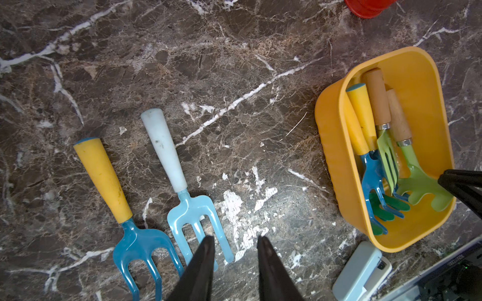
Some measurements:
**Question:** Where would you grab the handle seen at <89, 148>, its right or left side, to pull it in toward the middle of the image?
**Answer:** right

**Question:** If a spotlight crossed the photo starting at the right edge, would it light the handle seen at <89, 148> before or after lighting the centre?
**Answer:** after

